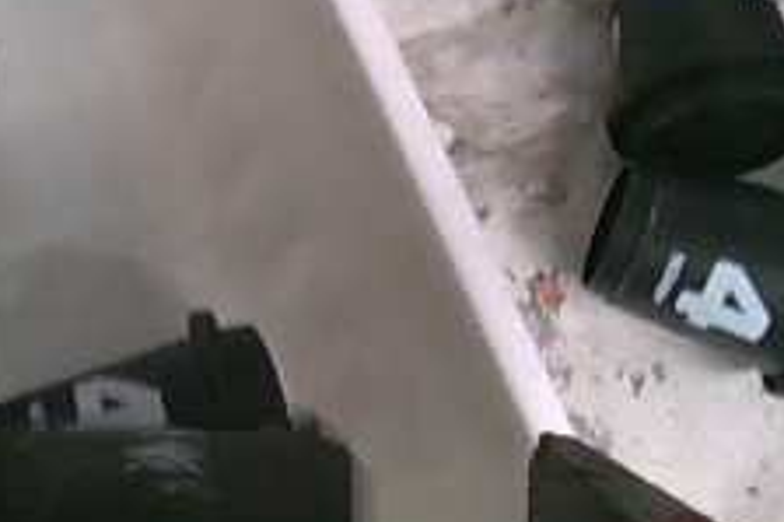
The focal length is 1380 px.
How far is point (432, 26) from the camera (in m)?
0.250
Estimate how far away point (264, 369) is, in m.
0.195
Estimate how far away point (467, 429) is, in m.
0.172
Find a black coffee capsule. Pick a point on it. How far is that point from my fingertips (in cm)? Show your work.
Where the fingertips would meet: pixel (144, 461), depth ≈ 15.0 cm
Black coffee capsule: pixel (750, 271), depth ≈ 21.6 cm
Forward = object depth - fingertip depth = 21.6 - 15.0 = 6.6 cm
Right of the fingertips ≈ 9.3 cm
Down from the fingertips ≈ -2.2 cm
Total distance = √(forward² + right² + down²) = √(6.6² + 9.3² + (-2.2)²) = 11.6 cm
